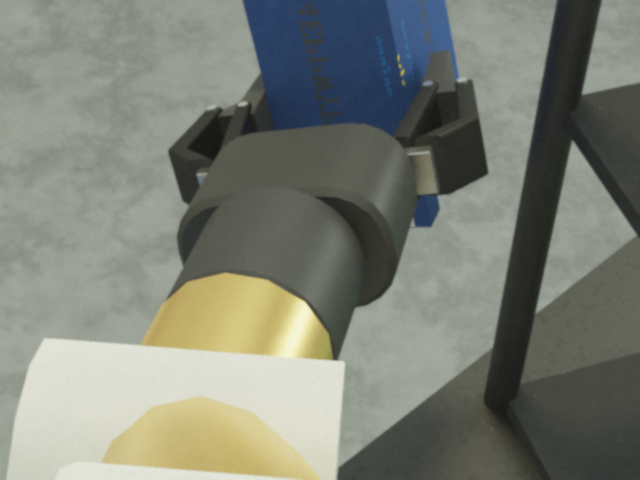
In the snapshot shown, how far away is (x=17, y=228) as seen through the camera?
186.8cm

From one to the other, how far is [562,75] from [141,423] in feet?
1.095

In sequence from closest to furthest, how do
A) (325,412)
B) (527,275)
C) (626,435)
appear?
(325,412) → (527,275) → (626,435)

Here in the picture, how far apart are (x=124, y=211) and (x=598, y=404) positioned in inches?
44.74

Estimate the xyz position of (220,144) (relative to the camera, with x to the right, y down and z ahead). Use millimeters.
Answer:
(-45, -43, 657)

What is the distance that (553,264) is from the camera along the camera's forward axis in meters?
1.853

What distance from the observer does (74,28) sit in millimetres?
2152

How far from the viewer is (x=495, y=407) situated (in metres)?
0.850

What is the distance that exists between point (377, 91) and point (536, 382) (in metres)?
0.274

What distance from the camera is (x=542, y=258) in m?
0.758

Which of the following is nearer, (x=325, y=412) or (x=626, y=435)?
(x=325, y=412)

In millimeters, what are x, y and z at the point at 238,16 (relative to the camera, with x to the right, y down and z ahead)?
(-123, -336, 2183)

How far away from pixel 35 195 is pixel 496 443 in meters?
1.186

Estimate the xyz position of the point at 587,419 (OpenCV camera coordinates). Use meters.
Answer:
(0.154, 0.104, 0.838)

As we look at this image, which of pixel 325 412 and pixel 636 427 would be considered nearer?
pixel 325 412

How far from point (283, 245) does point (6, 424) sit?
1.221m

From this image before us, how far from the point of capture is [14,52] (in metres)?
2.109

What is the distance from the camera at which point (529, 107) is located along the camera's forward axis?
206.1 centimetres

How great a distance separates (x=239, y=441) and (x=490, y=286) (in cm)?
148.4

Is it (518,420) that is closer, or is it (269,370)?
(269,370)

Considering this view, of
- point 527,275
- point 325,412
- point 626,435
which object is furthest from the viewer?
point 626,435

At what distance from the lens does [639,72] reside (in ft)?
6.961

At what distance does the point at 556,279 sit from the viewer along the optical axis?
1.835 m
